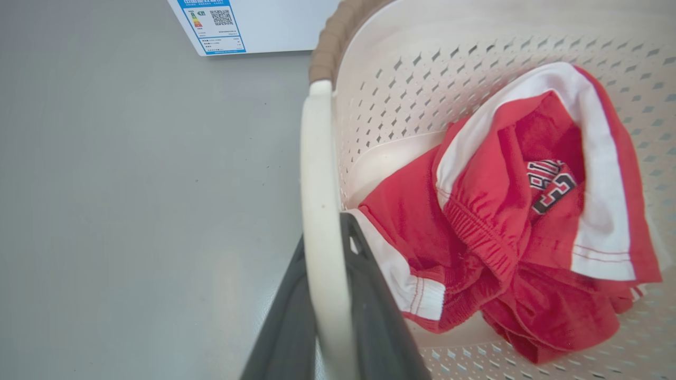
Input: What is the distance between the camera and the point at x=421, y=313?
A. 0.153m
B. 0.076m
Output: A
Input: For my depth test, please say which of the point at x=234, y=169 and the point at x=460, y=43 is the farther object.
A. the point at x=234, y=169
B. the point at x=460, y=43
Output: A
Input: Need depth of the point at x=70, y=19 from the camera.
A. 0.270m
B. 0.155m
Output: A
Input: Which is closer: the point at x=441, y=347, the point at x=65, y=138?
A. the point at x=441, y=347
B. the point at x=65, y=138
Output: A
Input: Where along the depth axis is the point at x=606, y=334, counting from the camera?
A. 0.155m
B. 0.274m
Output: A
